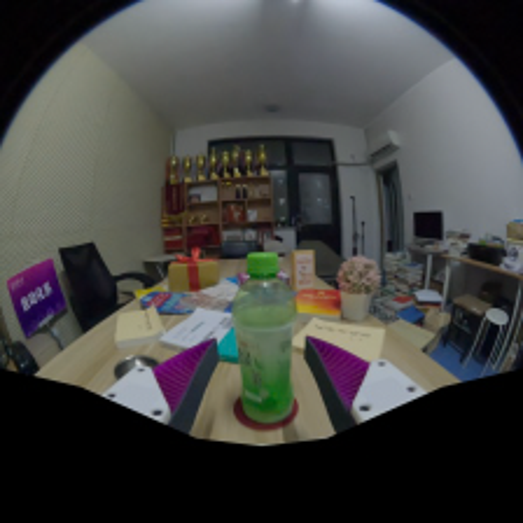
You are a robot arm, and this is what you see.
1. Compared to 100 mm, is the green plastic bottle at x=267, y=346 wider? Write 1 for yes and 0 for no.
0
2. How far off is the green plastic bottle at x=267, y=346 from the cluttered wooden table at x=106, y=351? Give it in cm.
40.3 cm
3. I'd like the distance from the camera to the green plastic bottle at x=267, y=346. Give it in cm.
15.5 cm
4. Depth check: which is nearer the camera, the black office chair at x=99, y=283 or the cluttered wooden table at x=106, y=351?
the cluttered wooden table
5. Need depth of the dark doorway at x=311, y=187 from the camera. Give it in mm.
3379 mm
